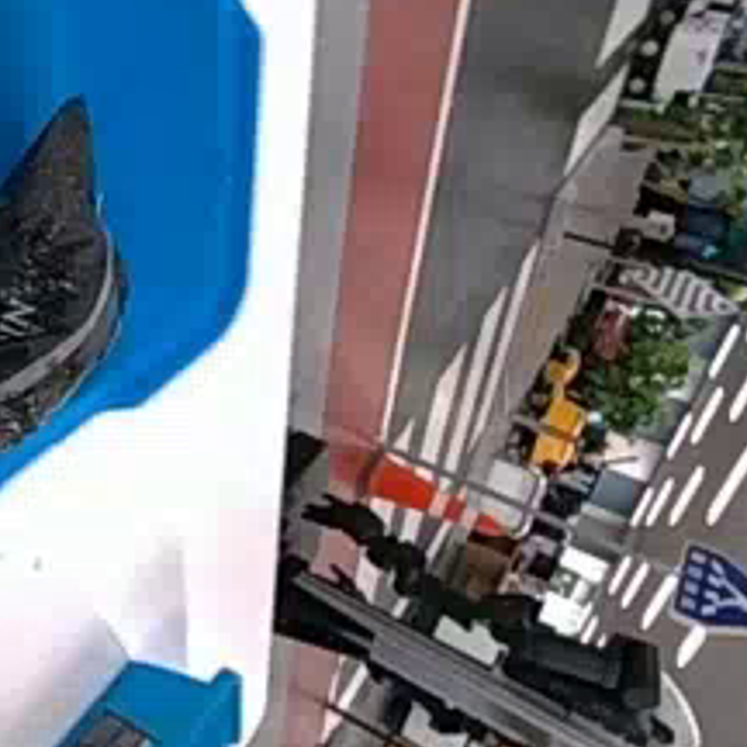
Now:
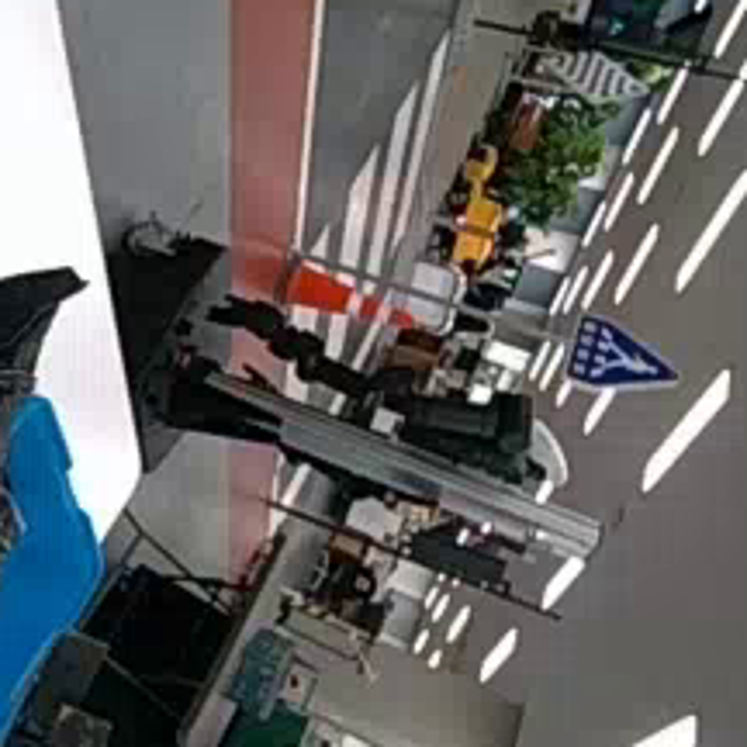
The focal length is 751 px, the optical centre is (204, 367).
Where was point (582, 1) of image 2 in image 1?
[668, 222]
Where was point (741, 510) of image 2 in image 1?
out of view
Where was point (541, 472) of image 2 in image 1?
[668, 734]
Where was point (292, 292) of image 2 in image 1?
[373, 484]
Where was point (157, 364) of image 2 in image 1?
hidden
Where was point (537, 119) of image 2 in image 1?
[621, 327]
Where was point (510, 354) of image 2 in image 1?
[587, 563]
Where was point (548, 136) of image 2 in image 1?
[632, 345]
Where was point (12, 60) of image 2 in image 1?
[253, 320]
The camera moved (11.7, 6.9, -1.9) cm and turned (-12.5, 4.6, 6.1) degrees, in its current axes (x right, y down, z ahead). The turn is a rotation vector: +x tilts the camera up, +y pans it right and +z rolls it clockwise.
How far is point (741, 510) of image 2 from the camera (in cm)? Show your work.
Match in image 1: out of view, so can't triangulate
Depth by eye: about 409.0 cm
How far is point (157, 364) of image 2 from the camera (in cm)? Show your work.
Match in image 1: hidden, so can't triangulate
Depth by eye: about 205.0 cm
